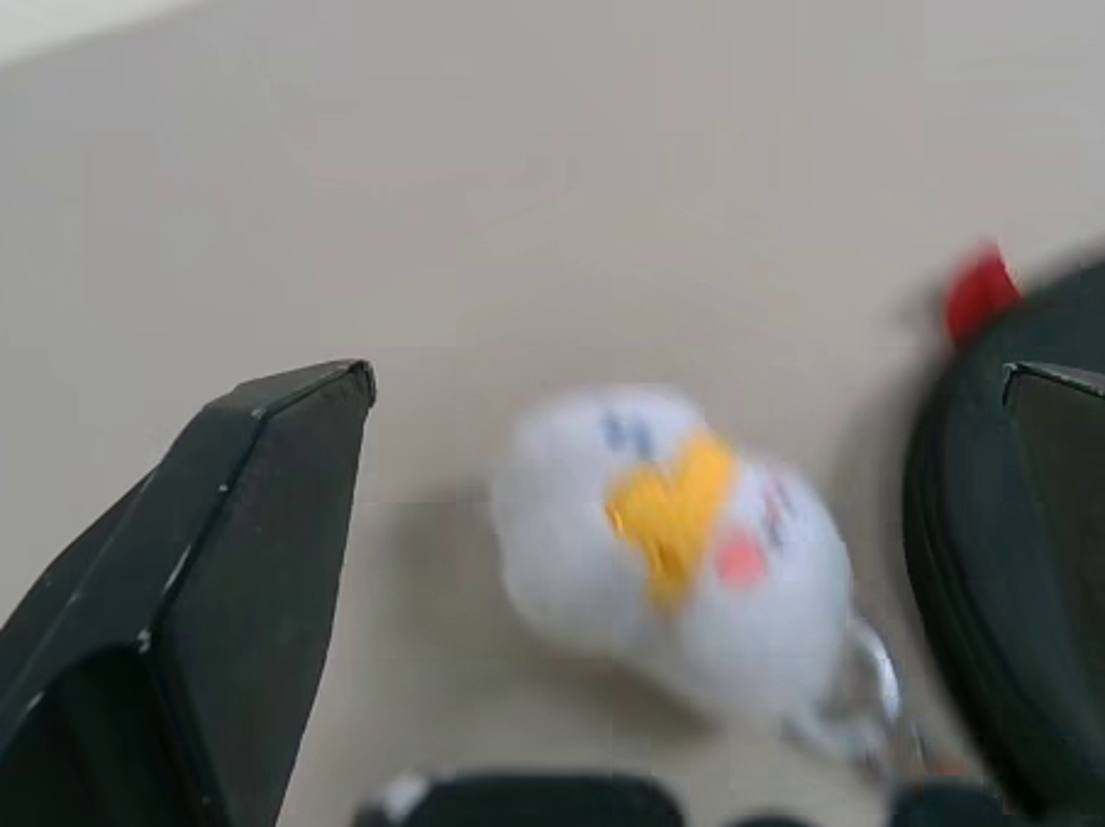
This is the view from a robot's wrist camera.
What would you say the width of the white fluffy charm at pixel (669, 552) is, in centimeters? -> Somewhere near 4.5 cm.
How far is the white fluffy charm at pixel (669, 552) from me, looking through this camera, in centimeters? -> Estimated at 16.9 cm.
